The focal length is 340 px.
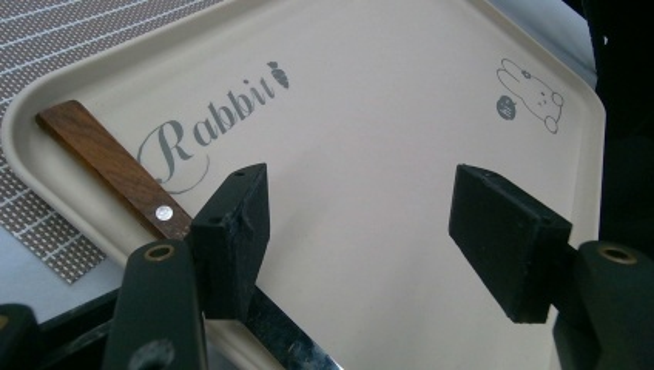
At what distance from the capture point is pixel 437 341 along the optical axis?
0.154m

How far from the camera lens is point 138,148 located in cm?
14.3

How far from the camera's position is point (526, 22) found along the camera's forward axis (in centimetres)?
37.8

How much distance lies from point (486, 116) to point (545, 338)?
0.514ft

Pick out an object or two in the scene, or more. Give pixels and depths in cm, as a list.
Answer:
- knife (116, 170): 12.6 cm

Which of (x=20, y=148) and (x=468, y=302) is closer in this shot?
(x=20, y=148)

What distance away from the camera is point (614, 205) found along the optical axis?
26.4cm

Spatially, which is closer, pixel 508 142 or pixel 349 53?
pixel 349 53

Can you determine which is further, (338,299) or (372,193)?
(372,193)

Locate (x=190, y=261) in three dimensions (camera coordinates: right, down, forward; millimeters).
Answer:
(-27, 15, 66)

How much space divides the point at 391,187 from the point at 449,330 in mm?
77

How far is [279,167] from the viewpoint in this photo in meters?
0.166

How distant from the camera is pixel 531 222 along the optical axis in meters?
0.073

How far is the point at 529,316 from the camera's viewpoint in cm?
7.7

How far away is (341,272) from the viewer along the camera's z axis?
0.152 m

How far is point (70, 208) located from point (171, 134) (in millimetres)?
53

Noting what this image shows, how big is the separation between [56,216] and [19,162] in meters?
0.022

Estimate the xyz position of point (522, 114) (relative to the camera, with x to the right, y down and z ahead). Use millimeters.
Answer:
(163, -59, 278)
